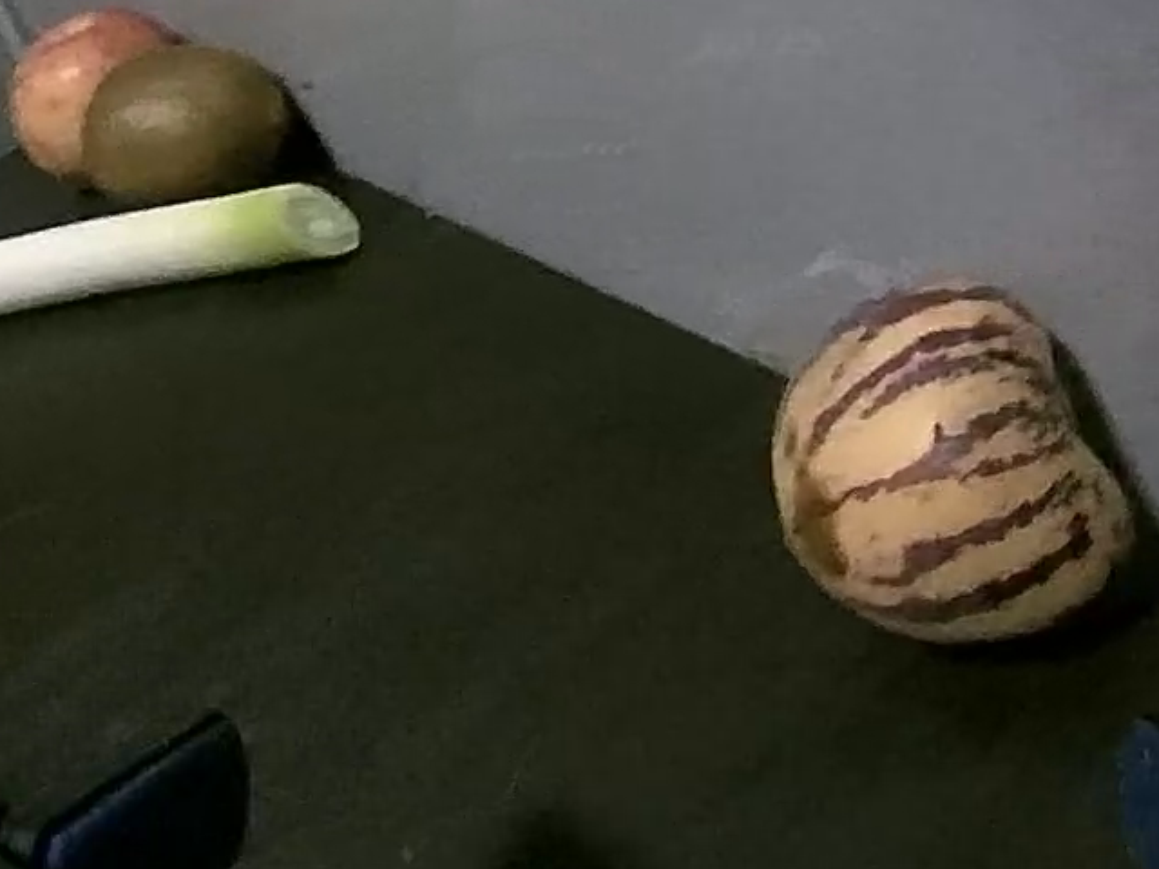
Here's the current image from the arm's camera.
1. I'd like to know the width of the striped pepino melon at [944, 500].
Maybe 43mm.
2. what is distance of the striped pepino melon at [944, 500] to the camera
Looks like 170mm.
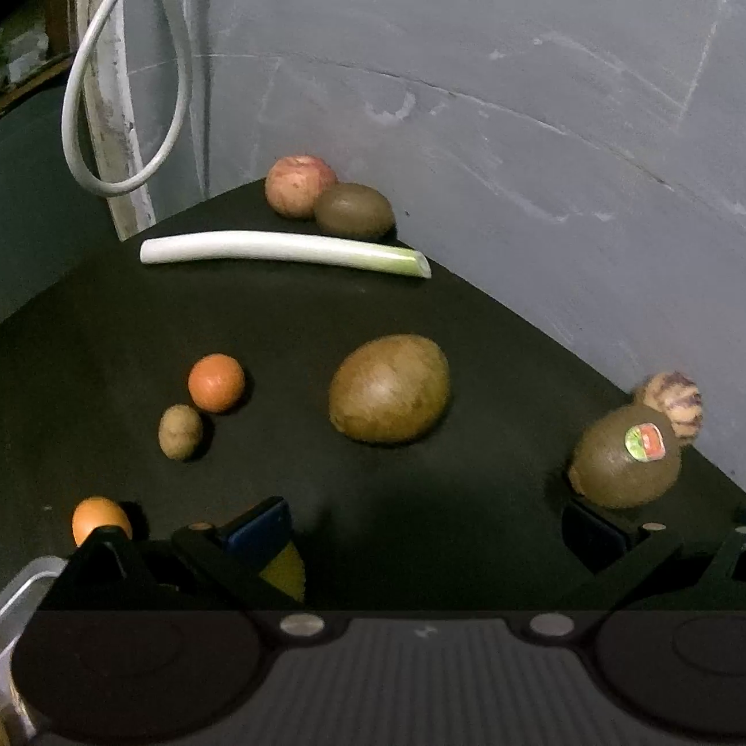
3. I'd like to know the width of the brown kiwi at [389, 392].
Maybe 62mm.
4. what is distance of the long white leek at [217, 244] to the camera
Looks like 298mm.
